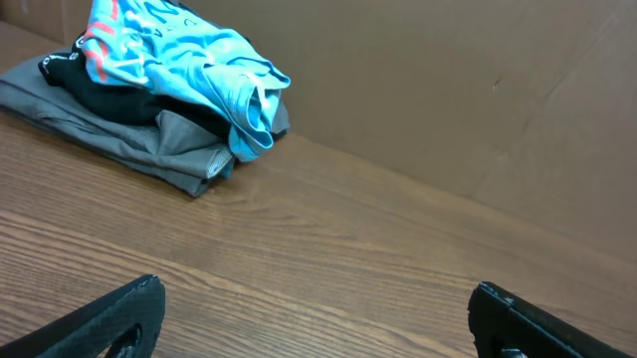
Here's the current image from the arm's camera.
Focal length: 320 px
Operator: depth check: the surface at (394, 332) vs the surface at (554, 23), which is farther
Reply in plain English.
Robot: The surface at (554, 23).
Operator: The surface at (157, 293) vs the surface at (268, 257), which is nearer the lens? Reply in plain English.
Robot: The surface at (157, 293) is nearer.
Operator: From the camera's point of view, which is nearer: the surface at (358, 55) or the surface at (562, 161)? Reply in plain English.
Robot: Closer: the surface at (358, 55)
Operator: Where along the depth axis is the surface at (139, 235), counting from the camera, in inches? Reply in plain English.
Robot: Roughly 11.4 inches from the viewpoint.
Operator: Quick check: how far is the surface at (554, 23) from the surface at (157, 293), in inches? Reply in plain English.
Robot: The distance is about 25.3 inches.
